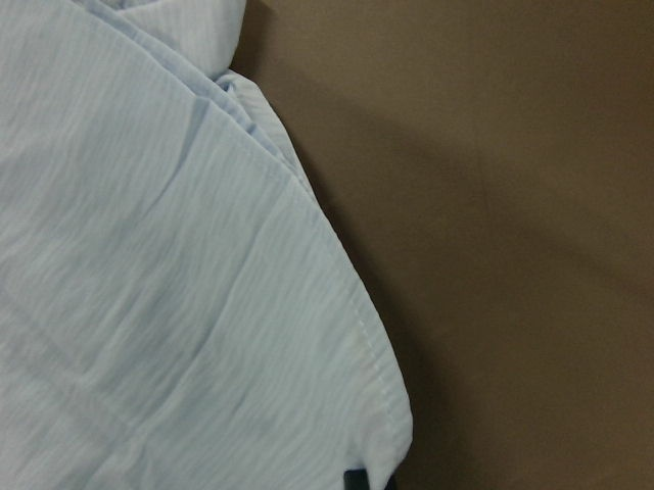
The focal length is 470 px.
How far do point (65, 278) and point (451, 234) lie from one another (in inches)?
7.50

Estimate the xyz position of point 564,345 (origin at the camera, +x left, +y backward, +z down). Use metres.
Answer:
(-0.094, -0.187, 0.041)

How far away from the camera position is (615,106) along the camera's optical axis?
0.179 m

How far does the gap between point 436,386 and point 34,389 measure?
8.12 inches

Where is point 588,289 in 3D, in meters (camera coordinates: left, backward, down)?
(-0.101, -0.184, 0.018)

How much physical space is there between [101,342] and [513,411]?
0.636 feet

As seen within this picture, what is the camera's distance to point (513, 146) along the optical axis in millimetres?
189

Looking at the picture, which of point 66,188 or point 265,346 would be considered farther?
point 66,188

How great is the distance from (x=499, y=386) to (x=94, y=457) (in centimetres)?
20.0

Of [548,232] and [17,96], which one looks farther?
[17,96]

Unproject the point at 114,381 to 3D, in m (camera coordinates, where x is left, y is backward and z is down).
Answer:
(0.105, -0.233, 0.068)

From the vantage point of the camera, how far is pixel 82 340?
0.238 metres

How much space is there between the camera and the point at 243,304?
8.44 inches

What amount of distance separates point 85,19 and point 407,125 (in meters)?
0.164

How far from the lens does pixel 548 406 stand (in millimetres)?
190

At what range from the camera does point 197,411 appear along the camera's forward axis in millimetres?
222

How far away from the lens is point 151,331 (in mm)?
227

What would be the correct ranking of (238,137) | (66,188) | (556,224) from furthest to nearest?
(66,188), (238,137), (556,224)

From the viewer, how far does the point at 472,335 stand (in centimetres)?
19.5

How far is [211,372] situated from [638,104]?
20.9 centimetres

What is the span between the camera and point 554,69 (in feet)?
0.603

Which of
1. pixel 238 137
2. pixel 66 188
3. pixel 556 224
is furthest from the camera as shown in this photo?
pixel 66 188
